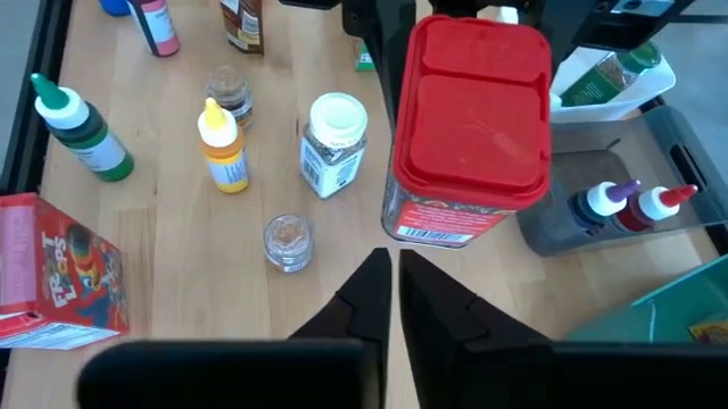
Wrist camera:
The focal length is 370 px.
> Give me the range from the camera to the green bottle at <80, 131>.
27 cm.
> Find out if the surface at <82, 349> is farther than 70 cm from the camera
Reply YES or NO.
NO.
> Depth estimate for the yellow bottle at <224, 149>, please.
29 cm.
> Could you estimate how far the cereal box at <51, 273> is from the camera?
21 cm.
